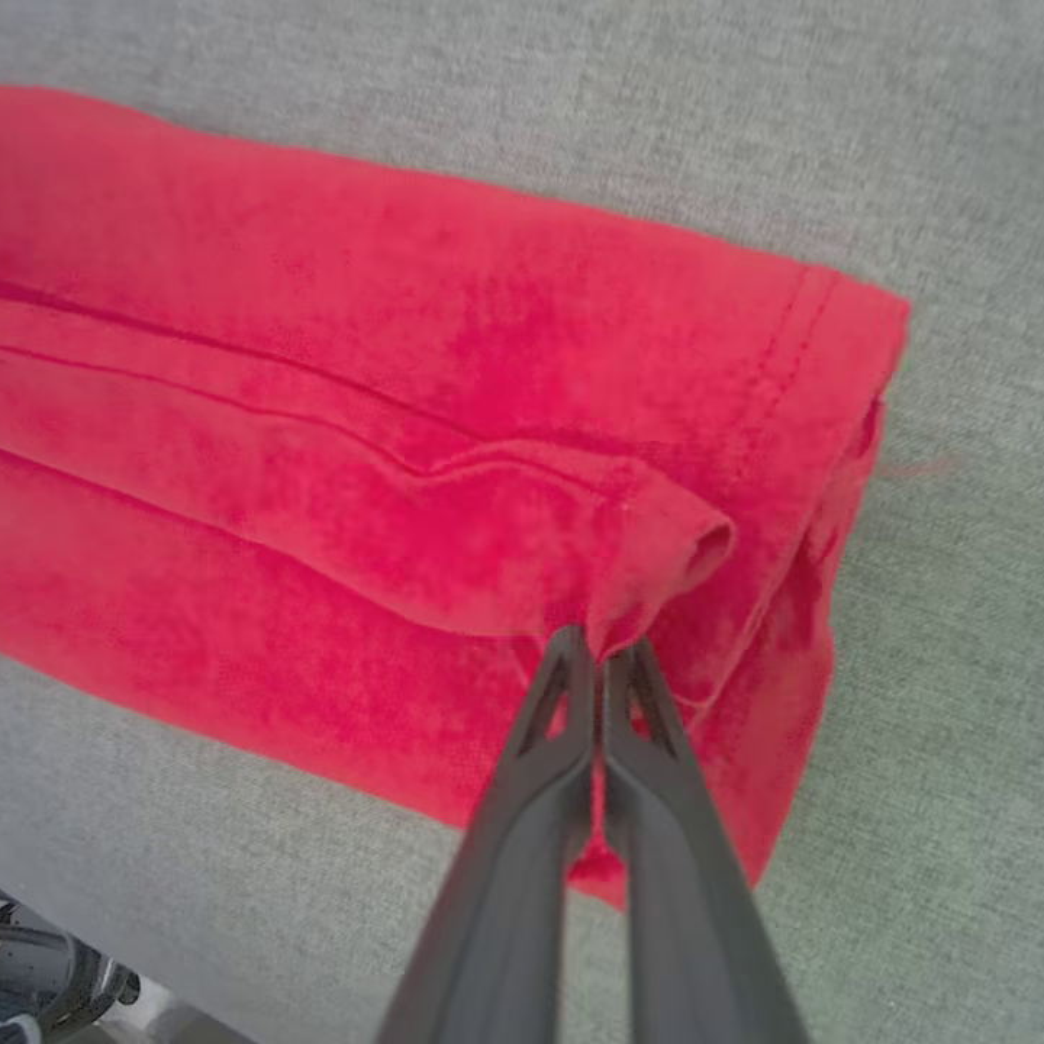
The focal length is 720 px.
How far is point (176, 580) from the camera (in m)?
0.147
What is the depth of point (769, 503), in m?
0.115
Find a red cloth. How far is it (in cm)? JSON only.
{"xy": [258, 418], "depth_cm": 13.0}
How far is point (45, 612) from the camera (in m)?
0.156
